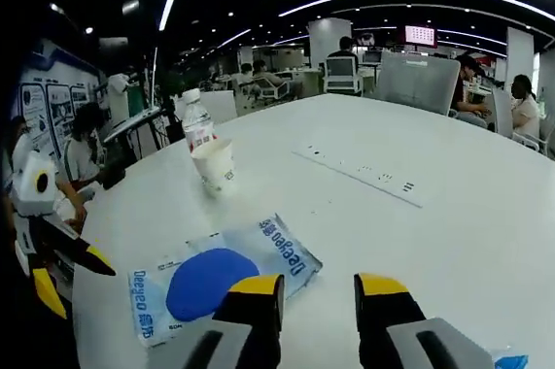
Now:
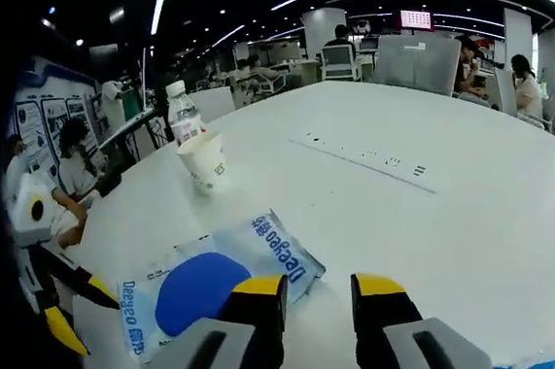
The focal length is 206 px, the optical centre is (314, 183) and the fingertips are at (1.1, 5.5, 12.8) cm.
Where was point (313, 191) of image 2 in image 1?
[313, 200]
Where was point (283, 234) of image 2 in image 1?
[287, 235]
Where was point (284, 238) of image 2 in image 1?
[288, 238]
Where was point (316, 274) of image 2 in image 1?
[314, 269]
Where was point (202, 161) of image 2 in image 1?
[214, 167]
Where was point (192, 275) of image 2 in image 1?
[204, 267]
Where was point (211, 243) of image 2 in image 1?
[221, 240]
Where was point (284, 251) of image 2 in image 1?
[287, 249]
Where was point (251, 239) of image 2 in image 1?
[258, 238]
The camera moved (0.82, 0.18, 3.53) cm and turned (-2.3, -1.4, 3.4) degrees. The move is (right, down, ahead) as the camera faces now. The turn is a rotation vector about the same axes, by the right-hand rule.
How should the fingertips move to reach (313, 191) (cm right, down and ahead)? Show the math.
Same point in image 1: (313, 200)
Lens distortion: small
Corrected for the turn = (313, 200) rotated by (2.3, 1.4, -3.4) degrees = (319, 192)
Shift in x = 319 − 313 = 6 px, too small to triangulate
Depth ≈ 26.7 cm
Right of the camera = (x − centre x) × depth ÷ focal length = (313 − 314) × 26.7 ÷ 206 = -0.1 cm
Down from the camera = (y − centre y) × depth ÷ focal length = (191 − 183) × 26.7 ÷ 206 = 1.0 cm
Offset = (right, down, depth) − fingertips = (-0.1, 1.0, 26.7) − (1.1, 5.5, 12.8) = (-1.2, -4.5, 13.9) cm
Would closing now pinch that exact spot? no
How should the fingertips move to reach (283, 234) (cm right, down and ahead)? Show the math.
Same point in image 1: (287, 235)
Lens distortion: small
Corrected for the turn = (287, 235) rotated by (2.3, 1.4, -3.4) degrees = (295, 228)
Shift in x = 295 − 283 = 12 px
Pixels from centre = 295 − 314 = -19 px
Depth = (focal length × move right − pixels from centre × move ahead) ÷ shift = (206 × 0.82 − (-19) × 3.53) ÷ 12 = (168.92 − (-67.07)) ÷ 12 = 235.99 ÷ 12 = 19.7 cm
Right of the camera ≈ -3.1 cm
Down from the camera ≈ 5.0 cm
Offset = (right, down, depth) − fingertips = (-3.1, 5.0, 19.7) − (1.1, 5.5, 12.8) = (-4.2, -0.5, 6.9) cm
Would closing now pinch that exact spot? no
